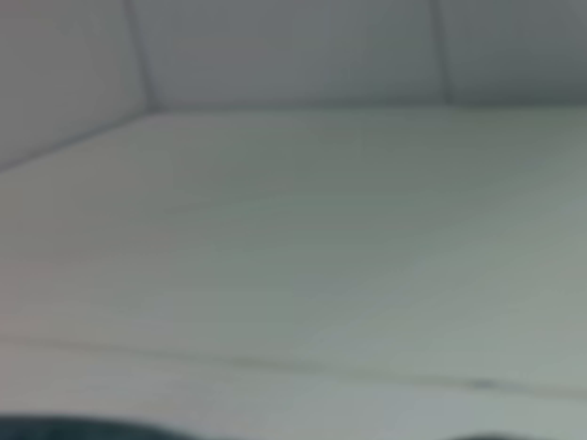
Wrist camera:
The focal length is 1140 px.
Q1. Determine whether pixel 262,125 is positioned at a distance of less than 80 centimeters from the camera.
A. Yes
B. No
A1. B.

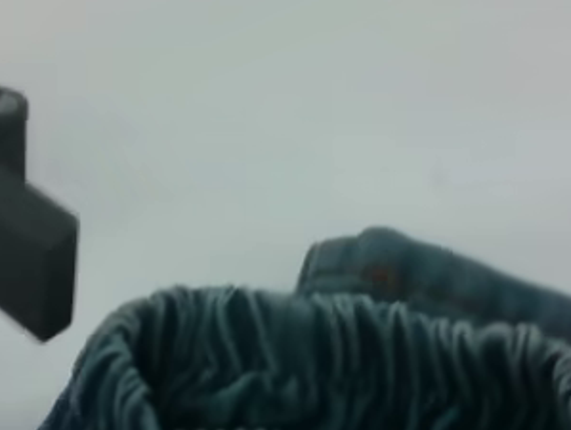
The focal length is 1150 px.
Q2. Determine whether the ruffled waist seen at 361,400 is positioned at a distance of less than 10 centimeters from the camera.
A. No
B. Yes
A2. A.

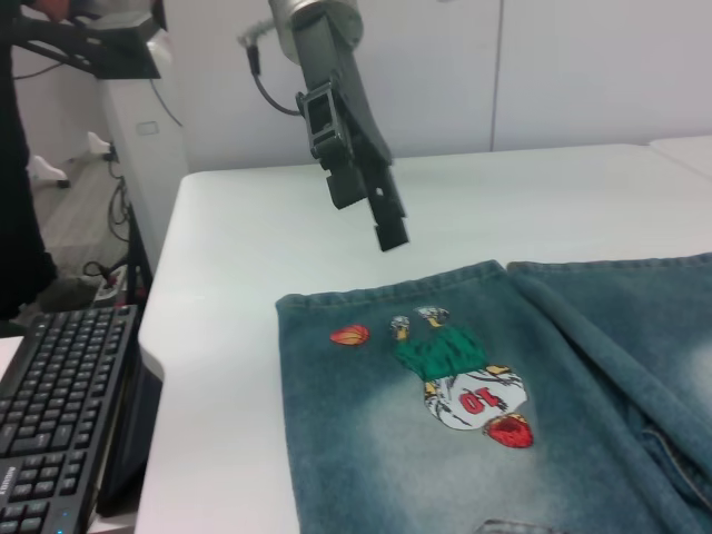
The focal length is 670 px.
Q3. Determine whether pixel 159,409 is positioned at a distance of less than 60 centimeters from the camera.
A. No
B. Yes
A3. B.

